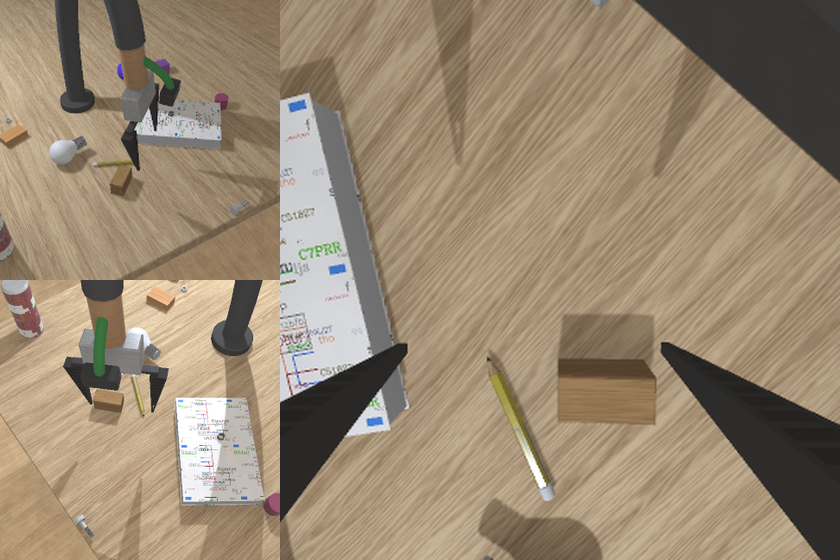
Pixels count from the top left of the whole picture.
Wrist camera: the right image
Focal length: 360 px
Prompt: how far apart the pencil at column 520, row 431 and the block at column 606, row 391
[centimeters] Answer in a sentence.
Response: Measured point to point, the pencil at column 520, row 431 and the block at column 606, row 391 are 6.9 cm apart.

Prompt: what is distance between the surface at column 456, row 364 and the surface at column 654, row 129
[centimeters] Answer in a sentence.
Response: Going straight from the surface at column 456, row 364 to the surface at column 654, row 129 covers 19.5 cm.

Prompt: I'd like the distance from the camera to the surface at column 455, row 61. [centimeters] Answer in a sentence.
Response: The surface at column 455, row 61 has a depth from the camera of 21.3 cm.

